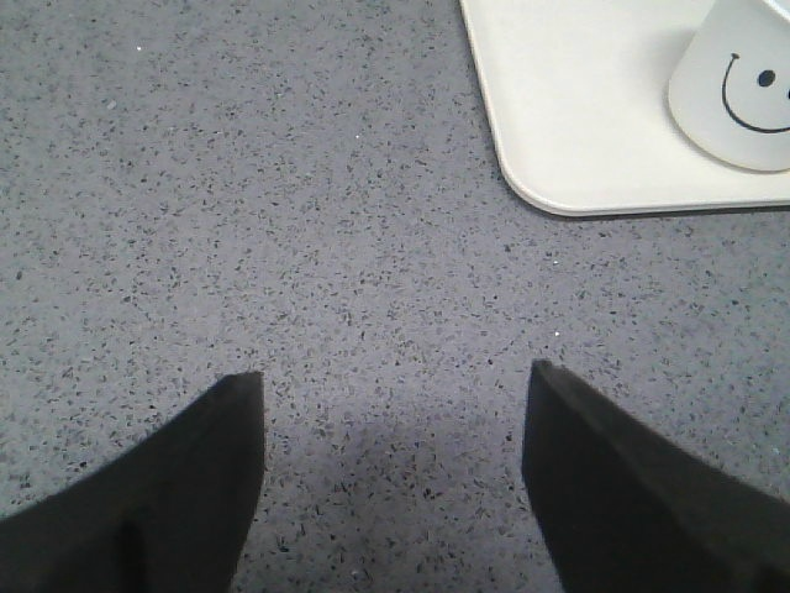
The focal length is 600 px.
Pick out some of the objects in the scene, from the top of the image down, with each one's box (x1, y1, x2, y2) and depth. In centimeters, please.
- white smiley face mug: [668, 0, 790, 172]; 29.7 cm
- white rectangular tray: [460, 0, 790, 216]; 33.5 cm

